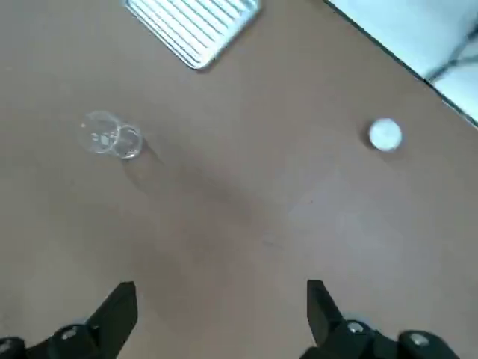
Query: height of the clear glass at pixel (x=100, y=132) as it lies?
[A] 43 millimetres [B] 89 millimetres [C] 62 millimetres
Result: B
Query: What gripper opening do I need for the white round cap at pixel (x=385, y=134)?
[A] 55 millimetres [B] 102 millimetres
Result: A
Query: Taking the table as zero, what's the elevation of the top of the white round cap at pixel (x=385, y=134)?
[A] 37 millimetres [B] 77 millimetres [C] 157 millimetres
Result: A
